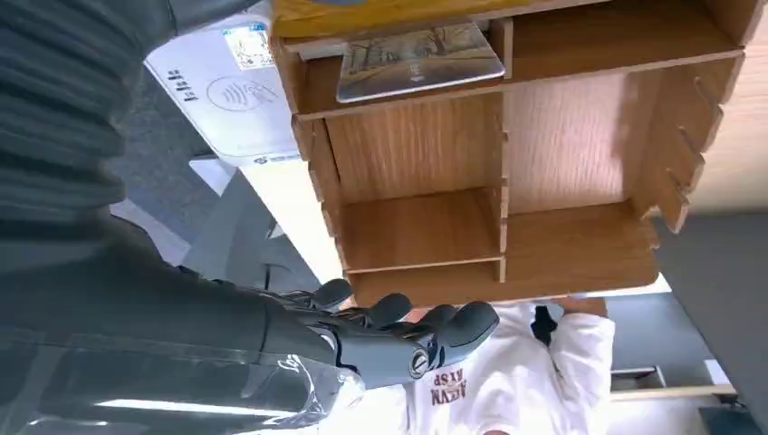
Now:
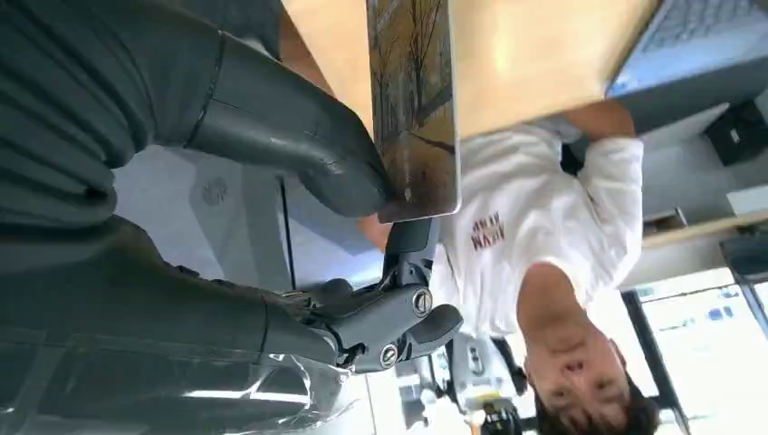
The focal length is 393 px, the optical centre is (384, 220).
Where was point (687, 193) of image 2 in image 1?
[667, 348]
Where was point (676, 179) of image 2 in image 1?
[655, 332]
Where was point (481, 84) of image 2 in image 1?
hidden
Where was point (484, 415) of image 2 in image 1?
out of view
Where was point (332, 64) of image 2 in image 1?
[312, 250]
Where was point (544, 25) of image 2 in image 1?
hidden
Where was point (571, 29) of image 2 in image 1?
hidden
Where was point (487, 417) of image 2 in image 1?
out of view
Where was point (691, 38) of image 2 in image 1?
hidden
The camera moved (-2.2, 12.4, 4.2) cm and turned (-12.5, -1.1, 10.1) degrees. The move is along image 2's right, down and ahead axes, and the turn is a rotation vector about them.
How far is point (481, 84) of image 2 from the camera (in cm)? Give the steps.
Match in image 1: hidden, so can't triangulate
Depth ≈ 54.3 cm
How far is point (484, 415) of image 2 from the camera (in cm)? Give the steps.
Match in image 1: out of view, so can't triangulate
Depth ≈ 188.0 cm
